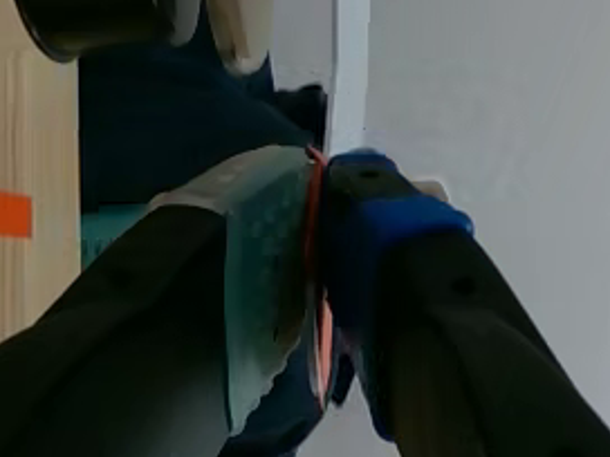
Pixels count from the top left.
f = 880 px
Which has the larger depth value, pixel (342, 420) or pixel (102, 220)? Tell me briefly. The farther one is pixel (342, 420).
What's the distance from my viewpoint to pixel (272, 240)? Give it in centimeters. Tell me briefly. I'd estimate 11.3 cm.
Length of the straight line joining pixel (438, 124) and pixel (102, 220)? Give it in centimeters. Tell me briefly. Looks like 61.4 cm.
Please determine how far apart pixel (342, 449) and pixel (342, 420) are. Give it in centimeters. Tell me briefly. approx 7.6 cm
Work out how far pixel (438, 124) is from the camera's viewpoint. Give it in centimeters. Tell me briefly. Its depth is about 108.9 cm.
